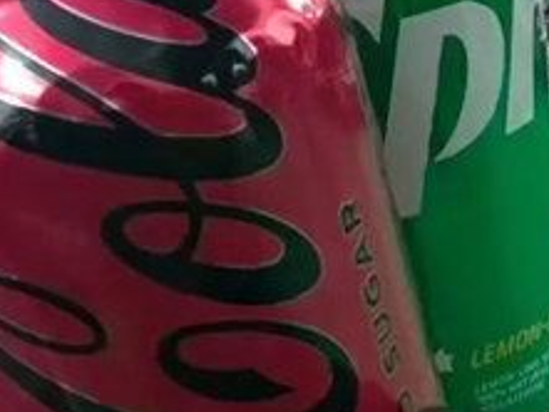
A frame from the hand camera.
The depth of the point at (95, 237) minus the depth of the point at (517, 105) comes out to -0.053 m.
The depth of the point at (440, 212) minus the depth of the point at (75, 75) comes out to 0.057 m.
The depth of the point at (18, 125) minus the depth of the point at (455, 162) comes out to -0.054 m.
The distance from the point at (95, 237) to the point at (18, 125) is 0.014 m.
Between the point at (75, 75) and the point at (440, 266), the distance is 0.083 m.
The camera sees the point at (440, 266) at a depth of 0.149 m.
